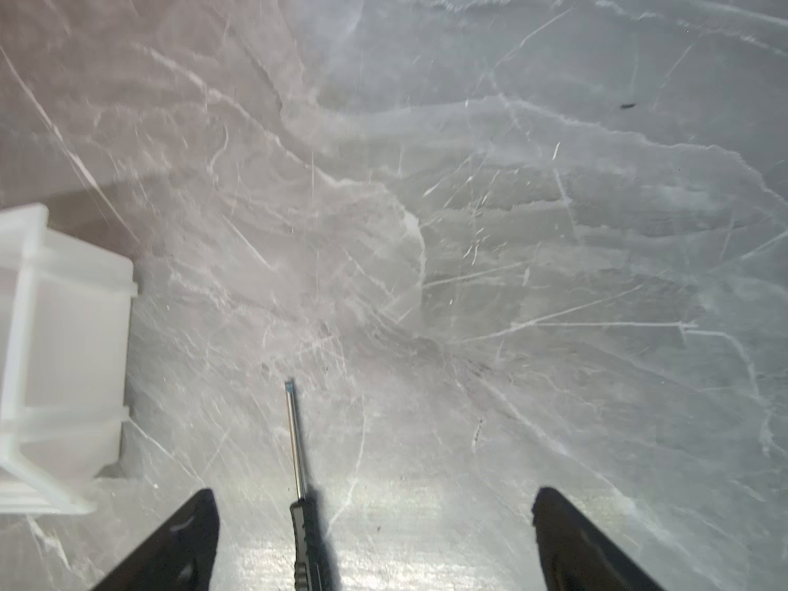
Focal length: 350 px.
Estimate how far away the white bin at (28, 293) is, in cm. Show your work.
Real span ≈ 18.5 cm
Edges: (8, 512), (10, 209)
Apparent span = √((10 - 8)² + (512 - 209)²) = 303 px
Distance from the camera = focal length · real span / apparent span = 350 · 18.5 / 303 = 21.4 cm
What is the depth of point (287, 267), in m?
0.263
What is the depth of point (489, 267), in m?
0.231
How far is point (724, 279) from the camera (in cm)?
20.1
